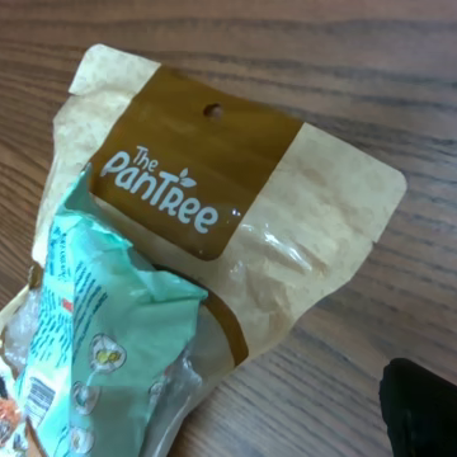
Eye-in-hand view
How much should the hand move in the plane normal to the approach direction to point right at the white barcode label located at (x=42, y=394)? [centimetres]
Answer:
left: 6.0 / down: 6.4
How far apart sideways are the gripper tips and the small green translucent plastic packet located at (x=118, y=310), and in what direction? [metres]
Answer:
left: 0.018
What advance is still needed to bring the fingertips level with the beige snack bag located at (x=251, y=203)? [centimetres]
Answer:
6.8
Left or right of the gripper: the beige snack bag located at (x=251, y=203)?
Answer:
right
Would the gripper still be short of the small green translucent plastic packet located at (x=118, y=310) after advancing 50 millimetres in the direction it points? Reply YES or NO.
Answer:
NO.
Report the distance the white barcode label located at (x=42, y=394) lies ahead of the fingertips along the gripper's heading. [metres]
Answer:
0.055
